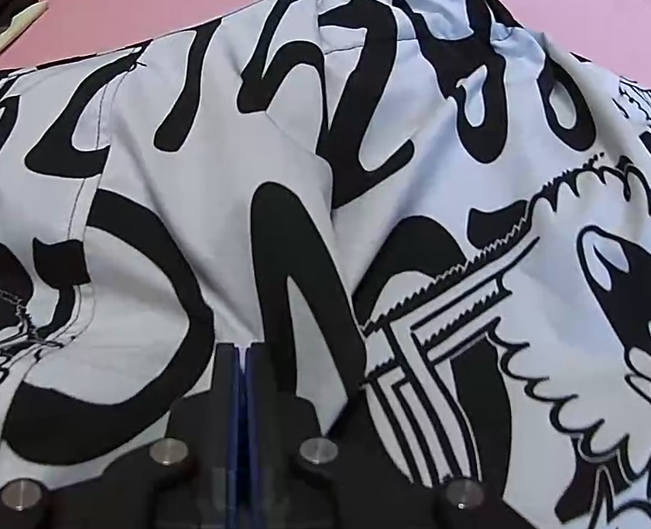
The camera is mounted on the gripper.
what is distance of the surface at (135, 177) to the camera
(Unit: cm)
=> Estimated at 14.4 cm.
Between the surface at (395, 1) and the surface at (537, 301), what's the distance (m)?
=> Close to 0.146 m.
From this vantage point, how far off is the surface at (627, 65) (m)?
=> That's 0.225 m.
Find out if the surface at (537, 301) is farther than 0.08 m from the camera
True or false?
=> True.
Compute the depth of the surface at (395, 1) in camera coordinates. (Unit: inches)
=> That's 7.7 in.
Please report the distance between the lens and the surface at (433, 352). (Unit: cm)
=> Looks like 13.7 cm.
